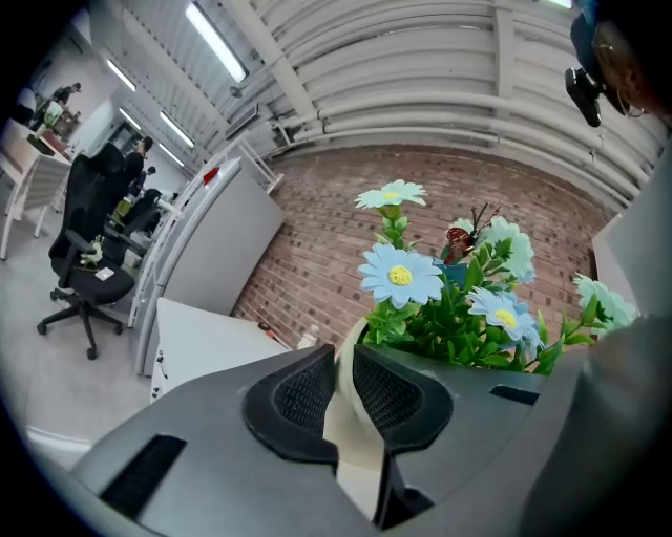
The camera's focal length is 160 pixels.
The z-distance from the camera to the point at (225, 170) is 72.2 cm.
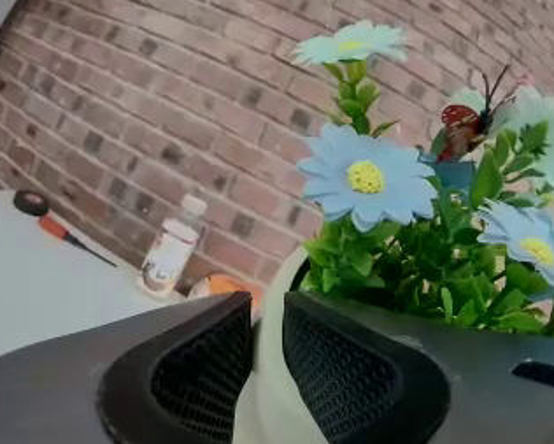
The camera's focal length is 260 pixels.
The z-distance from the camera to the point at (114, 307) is 34.7 cm.
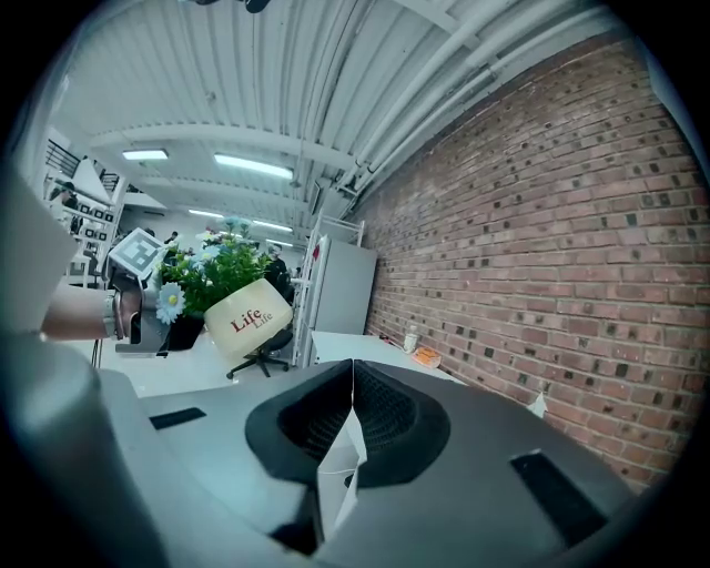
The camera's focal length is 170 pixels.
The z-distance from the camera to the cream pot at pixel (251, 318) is 20.1 cm.
